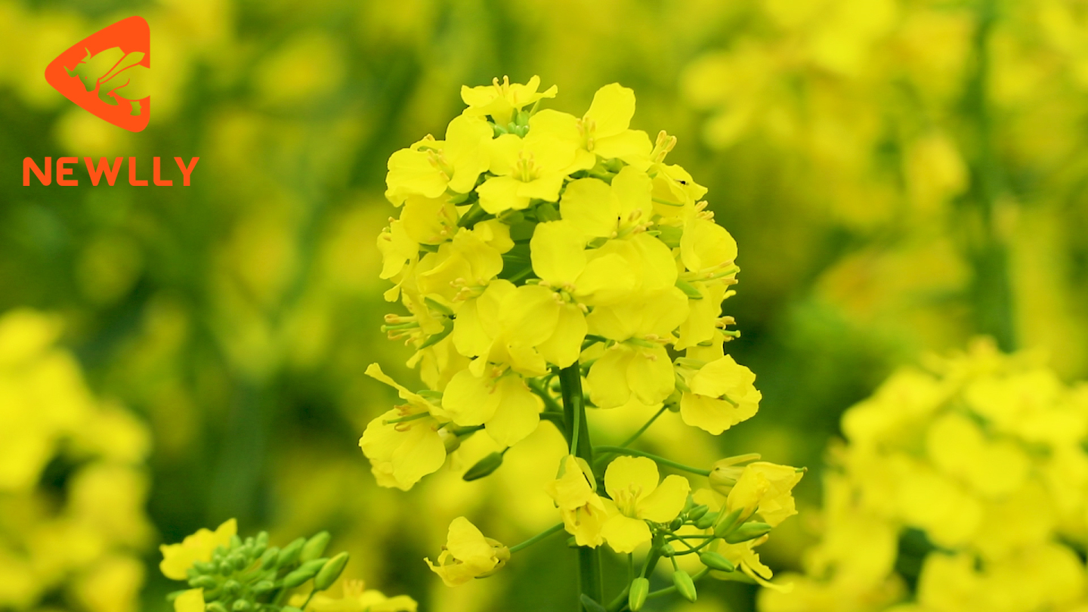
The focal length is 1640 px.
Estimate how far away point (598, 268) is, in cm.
30.0
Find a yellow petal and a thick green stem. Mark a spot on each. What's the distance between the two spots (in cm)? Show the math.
Yellow petal: at (514, 412), depth ≈ 30.6 cm
Thick green stem: at (585, 453), depth ≈ 31.7 cm
Difference in the image plane ≈ 1.6 cm
Depth difference = 31.7 - 30.6 = 1.1 cm
Total distance = √(difference in the image plane² + depth difference²) = √(1.6² + 1.1²) = 1.9 cm
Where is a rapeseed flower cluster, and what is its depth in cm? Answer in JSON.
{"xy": [569, 325], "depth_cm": 30.1}
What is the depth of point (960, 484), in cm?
44.2
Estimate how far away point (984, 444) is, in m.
0.446
